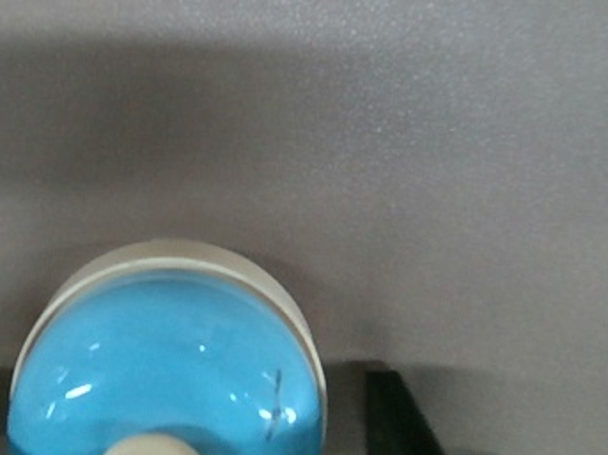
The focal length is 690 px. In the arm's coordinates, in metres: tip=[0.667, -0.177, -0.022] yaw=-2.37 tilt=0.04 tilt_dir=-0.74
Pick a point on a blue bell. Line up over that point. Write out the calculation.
Blue bell: at (171, 395)
Going straight down, the gripper lands at: (171, 388)
Gap right in the picture ≈ 0.003 m
Gap up in the picture ≈ 0.021 m
Picture right, in the arm's axes = (cos(yaw), sin(yaw)) = (cos(-2.37), sin(-2.37)) = (-0.717, -0.697)
Picture up, in the arm's axes = (-sin(yaw), cos(yaw)) = (0.697, -0.717)
Move = gap right × picture right + gap up × picture up = 0.003 × (-0.717, -0.697) + 0.021 × (0.697, -0.717) = (0.012, -0.017) m
New position = tip + move = (0.667, -0.177) + (0.012, -0.017) = (0.679, -0.194) m
Distance to move = √(0.012² + (-0.017)²) = 0.021 m
Already lined up (within 0.02 m)? 0.021 ≥ 0.02, so no
